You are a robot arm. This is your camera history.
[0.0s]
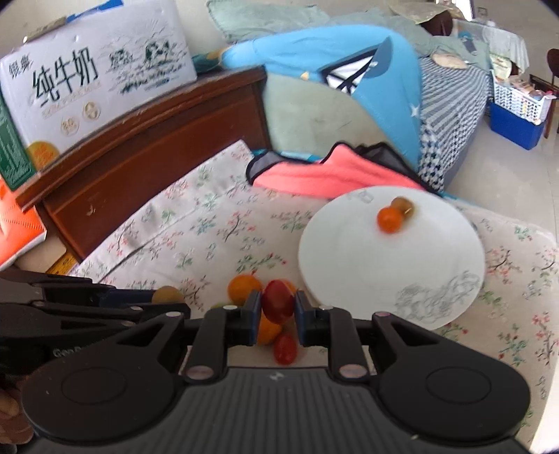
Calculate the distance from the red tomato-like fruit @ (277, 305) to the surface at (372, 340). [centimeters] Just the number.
6.1
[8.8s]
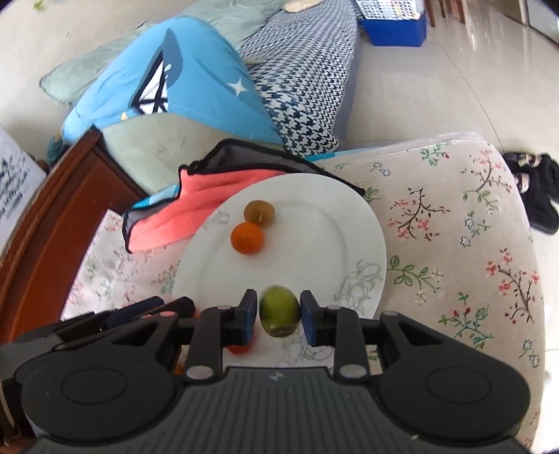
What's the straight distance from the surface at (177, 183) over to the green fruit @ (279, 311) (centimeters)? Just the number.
38.1
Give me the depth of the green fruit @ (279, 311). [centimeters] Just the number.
13.0
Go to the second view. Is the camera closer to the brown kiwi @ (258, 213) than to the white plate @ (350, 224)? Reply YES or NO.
NO.
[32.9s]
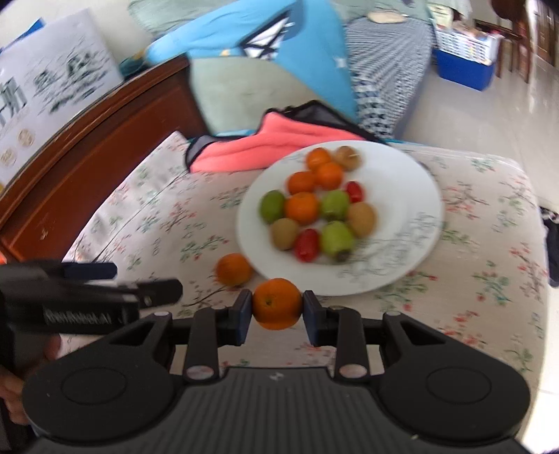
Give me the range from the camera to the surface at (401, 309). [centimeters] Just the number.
17.6
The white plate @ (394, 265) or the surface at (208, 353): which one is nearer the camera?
surface at (208, 353)
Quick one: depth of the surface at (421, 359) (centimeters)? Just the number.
5.6
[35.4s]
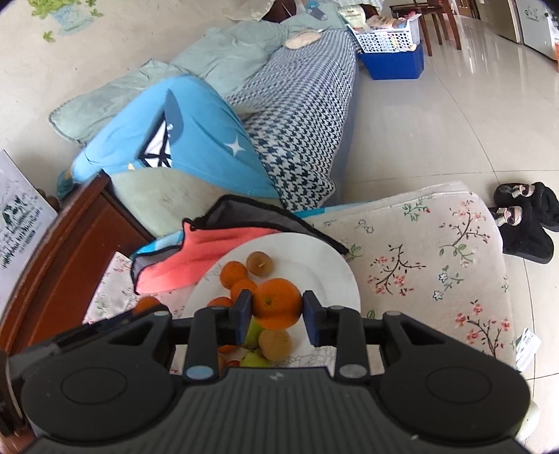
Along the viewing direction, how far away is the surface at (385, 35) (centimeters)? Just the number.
103.5
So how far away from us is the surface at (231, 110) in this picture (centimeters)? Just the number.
31.2
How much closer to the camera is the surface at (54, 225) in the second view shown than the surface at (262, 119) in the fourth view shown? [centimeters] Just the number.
16.7
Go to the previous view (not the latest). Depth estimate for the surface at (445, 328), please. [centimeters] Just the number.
15.5
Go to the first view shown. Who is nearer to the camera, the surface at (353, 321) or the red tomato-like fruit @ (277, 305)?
surface at (353, 321)
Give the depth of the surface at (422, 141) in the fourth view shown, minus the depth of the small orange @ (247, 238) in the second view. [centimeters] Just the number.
58.8
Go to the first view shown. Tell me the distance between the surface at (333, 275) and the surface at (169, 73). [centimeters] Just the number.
43.5
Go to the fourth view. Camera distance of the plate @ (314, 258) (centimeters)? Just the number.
25.7
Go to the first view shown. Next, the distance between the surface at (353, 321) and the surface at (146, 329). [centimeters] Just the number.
7.3
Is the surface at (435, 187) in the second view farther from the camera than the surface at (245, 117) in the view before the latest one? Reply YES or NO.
NO.
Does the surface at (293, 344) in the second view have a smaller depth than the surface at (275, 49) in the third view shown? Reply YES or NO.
YES.
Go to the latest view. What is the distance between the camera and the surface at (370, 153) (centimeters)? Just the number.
90.3
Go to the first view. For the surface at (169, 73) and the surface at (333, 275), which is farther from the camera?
surface at (169, 73)
